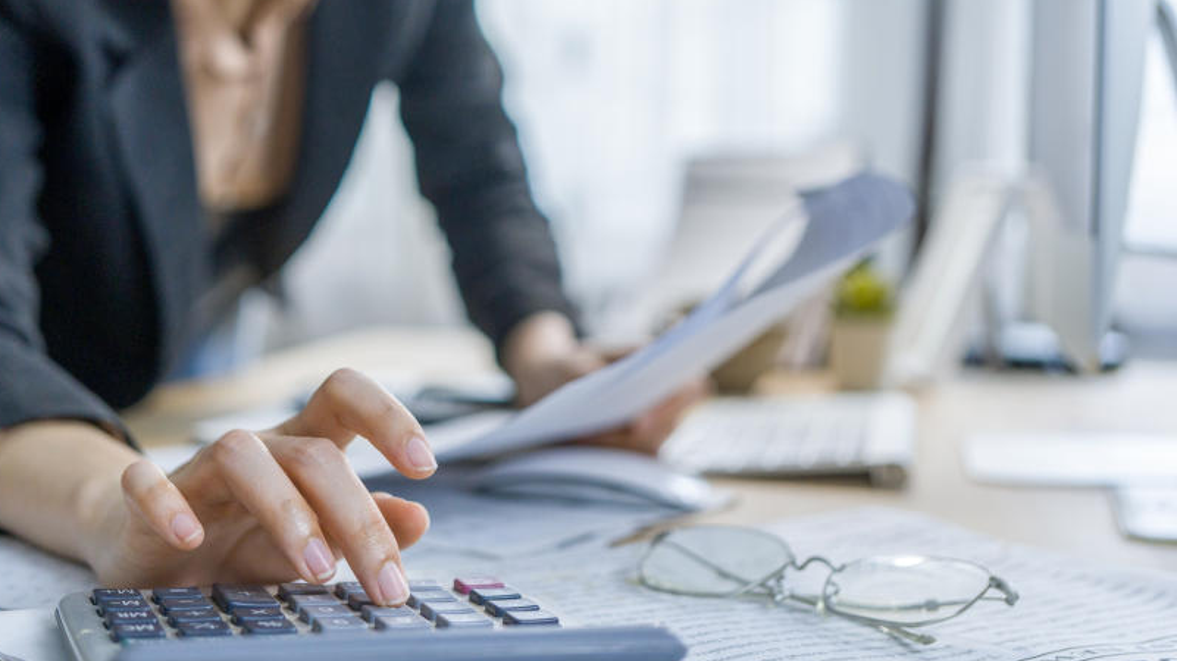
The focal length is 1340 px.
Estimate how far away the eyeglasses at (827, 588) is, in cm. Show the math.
Edge pixels: (644, 550), (1012, 605)
True span ≈ 14.9 cm
Span in the image = √((1012 − 644)² + (605 − 550)²) = 372 px
Distance from the camera = focal length × true span / span in the image = 1340 × 14.9 / 372 = 53.7 cm
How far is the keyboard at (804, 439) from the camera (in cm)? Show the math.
Edge pixels: (667, 440), (915, 455)
True span ≈ 17.2 cm
Span in the image = √((915 − 667)² + (455 − 440)²) = 248 px
Distance from the camera = focal length × true span / span in the image = 1340 × 17.2 / 248 = 92.9 cm
